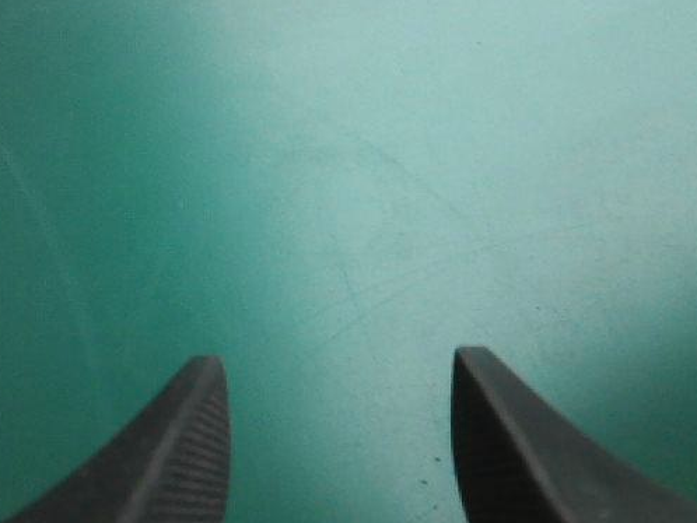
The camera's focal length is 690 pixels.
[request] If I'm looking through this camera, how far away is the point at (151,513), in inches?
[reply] Somewhere near 3.1 in.
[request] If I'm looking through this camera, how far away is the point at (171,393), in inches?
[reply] Somewhere near 4.0 in.
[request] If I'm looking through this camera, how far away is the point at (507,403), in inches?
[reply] Somewhere near 3.8 in.
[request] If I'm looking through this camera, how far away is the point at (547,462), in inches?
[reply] Somewhere near 3.2 in.
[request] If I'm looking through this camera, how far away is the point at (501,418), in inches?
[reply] Somewhere near 3.7 in.
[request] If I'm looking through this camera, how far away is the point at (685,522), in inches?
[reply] Somewhere near 2.7 in.
